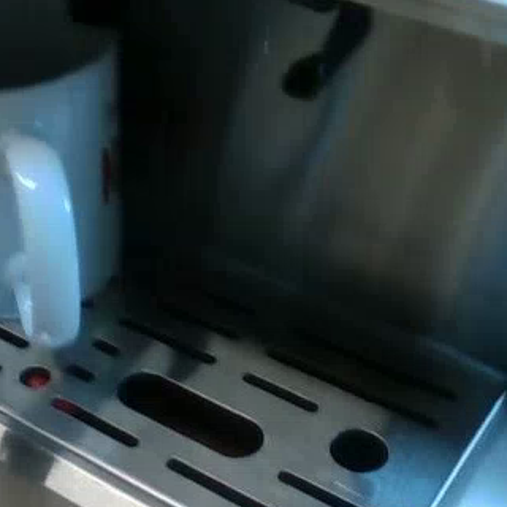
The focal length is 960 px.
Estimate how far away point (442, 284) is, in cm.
33.3
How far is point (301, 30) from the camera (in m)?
0.301
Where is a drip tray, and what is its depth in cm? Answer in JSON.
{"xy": [205, 463], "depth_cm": 31.4}
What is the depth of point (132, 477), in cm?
31.1
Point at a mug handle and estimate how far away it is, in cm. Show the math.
Location: (43, 274)
Edge pixels: (35, 140), (47, 345)
Apparent size = sqrt((47 - 35)**2 + (345 - 140)**2) = 205 px
True size ~ 6.6 cm
Distance = focal length * true size / apparent size = 960 * 6.6 / 205 = 30.9 cm
